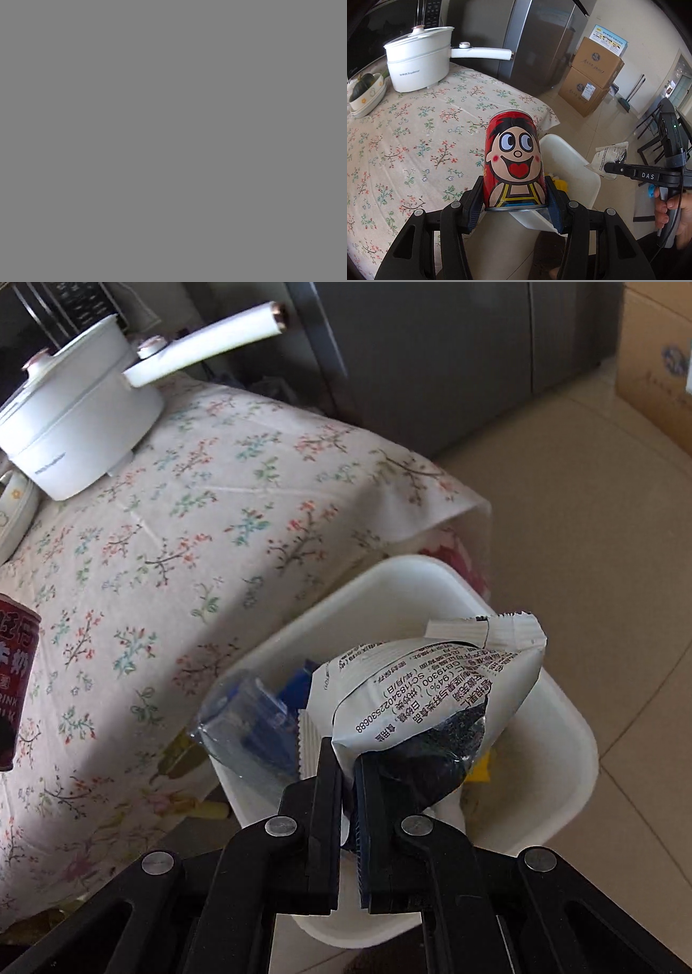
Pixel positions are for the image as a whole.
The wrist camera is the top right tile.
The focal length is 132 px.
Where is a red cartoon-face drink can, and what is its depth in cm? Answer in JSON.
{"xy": [513, 161], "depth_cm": 9.5}
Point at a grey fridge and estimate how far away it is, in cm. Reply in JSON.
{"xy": [537, 43], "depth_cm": 46.9}
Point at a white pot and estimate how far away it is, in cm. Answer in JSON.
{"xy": [418, 64], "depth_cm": 22.8}
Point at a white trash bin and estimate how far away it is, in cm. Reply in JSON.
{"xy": [571, 169], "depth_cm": 39.5}
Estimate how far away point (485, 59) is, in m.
0.510
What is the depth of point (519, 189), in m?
0.085
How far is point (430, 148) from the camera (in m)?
0.214
